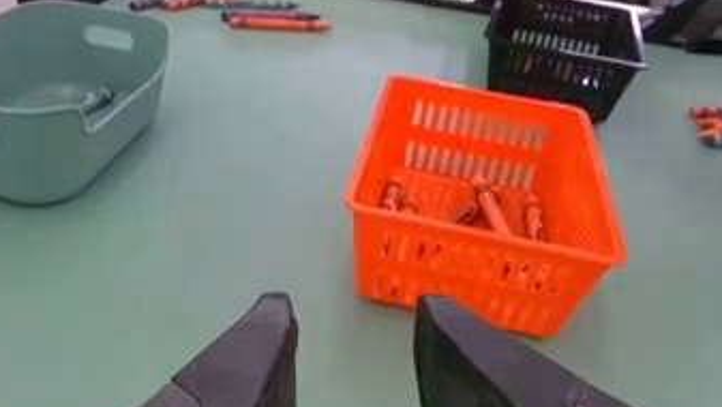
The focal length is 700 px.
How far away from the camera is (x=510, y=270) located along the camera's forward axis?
12.17 inches

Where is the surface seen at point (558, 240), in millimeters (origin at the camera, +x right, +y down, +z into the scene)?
(101, 20, 372)

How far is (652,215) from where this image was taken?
1.488 ft

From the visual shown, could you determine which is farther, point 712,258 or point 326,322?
point 712,258

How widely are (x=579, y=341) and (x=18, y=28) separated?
1.238ft

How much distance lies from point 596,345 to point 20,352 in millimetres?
267

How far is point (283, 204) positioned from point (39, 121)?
14.5cm

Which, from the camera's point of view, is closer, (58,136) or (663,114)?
(58,136)

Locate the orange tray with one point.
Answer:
(483, 206)

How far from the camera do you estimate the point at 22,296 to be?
311 millimetres

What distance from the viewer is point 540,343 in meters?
0.34

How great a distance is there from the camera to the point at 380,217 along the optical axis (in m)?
0.30

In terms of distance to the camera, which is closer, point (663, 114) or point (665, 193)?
point (665, 193)

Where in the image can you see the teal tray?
(31, 97)

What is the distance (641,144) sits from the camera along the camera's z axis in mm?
541

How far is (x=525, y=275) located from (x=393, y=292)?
2.42 inches

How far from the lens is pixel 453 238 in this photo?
302 millimetres

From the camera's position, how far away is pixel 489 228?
39.0 centimetres

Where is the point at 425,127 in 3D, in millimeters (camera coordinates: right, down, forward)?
(37, -45, 421)
